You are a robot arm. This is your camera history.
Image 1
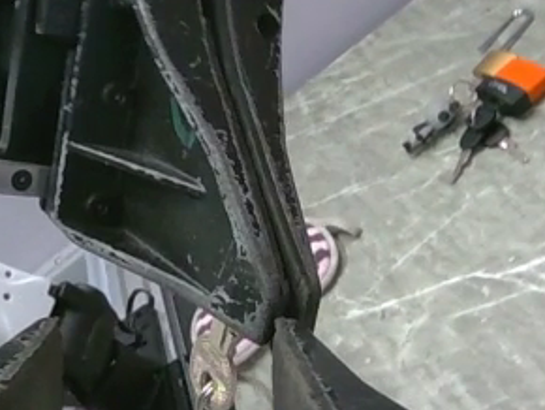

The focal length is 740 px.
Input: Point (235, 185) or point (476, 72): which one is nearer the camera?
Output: point (235, 185)
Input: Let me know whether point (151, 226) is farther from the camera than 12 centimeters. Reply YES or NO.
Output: YES
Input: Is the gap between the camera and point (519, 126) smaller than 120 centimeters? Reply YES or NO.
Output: YES
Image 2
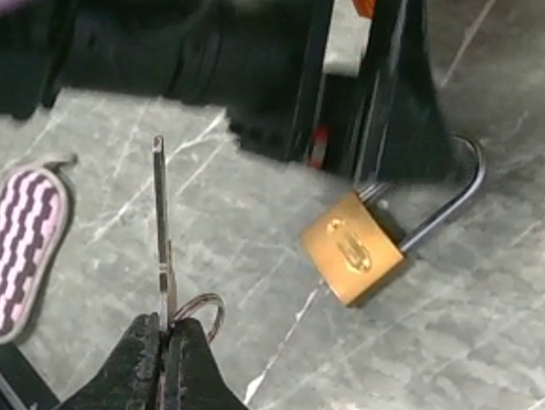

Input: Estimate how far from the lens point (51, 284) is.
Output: 59.5 centimeters
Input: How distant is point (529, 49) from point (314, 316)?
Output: 19.3 centimeters
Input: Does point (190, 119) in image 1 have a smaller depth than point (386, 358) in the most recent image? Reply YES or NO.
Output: YES
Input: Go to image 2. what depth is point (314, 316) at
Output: 45.3 centimeters
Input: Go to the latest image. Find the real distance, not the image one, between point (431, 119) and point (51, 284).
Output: 36.5 centimeters
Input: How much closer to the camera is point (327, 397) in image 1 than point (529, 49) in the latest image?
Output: 32.6 centimeters
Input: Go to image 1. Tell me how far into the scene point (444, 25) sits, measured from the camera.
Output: 74.5 centimeters
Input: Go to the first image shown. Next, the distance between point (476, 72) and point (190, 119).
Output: 55.0 centimeters
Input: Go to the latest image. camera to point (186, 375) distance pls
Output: 10.6 centimeters
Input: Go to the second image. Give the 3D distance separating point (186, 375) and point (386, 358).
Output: 33.0 centimeters
